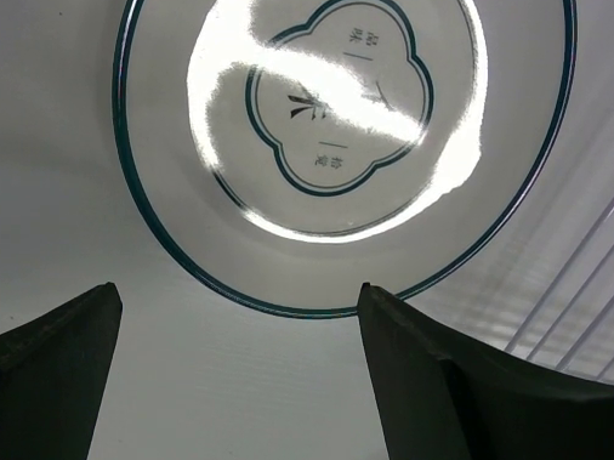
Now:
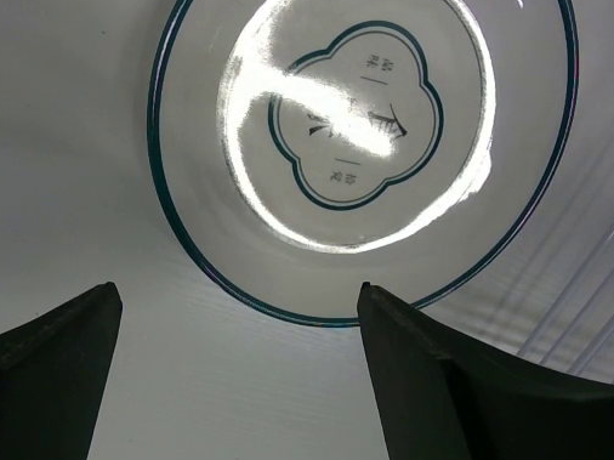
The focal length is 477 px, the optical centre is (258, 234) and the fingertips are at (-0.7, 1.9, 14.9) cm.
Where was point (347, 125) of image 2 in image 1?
[331, 106]
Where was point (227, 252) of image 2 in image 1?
[209, 249]
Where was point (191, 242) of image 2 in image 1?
[170, 239]
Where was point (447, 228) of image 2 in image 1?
[440, 214]
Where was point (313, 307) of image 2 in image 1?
[303, 300]
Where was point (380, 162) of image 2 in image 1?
[367, 143]
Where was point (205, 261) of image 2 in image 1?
[188, 259]
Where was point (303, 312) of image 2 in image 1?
[293, 305]
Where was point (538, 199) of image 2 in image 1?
[535, 176]
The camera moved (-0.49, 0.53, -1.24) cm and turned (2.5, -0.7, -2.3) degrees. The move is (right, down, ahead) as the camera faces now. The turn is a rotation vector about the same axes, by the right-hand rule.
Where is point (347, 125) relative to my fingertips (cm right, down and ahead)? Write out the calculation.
In image 1: (331, 106)
Lens distortion: small
Without the rotation = (331, 106) rotated by (-2.5, 0.7, 2.3) degrees = (341, 131)
Shift in x = 341 - 347 = -6 px, too small to triangulate
Estimated depth ≈ 20.0 cm
Right of the camera = (x - centre x) × depth / focal length = (347 - 258) × 20.0 / 477 = 3.7 cm
Down from the camera = (y - centre y) × depth / focal length = (125 - 234) × 20.0 / 477 = -4.6 cm
From the fingertips = (right, down, depth) - fingertips = (3.7, -4.6, 20.0) - (-0.7, 1.9, 14.9) = (4.4, -6.5, 5.1) cm
Would closing now pinch that exact spot? no
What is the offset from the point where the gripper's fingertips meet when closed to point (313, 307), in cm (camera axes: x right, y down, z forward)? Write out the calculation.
In image 1: (303, 300)
Lens distortion: small
Without the rotation = (303, 300) rotated by (-2.5, 0.7, 2.3) degrees = (306, 323)
Shift in y = 323 - 307 = 16 px
Pixels from centre = 323 - 234 = 89 px
Depth = (focal length × move down - pixels from centre × move ahead) / shift = (477 × 0.53 - 89 × (-1.24)) / 16 = (252.81 - (-110.36)) / 16 = 363.17 / 16 = 22.7 cm
Right of the camera = (x - centre x) × depth / focal length = (313 - 258) × 22.7 / 477 = 2.6 cm
Down from the camera = (y - centre y) × depth / focal length = (307 - 234) × 22.7 / 477 = 3.5 cm
From the fingertips = (right, down, depth) - fingertips = (2.6, 3.5, 22.7) - (-0.7, 1.9, 14.9) = (3.3, 1.6, 7.8) cm
Would closing now pinch that exact spot? no
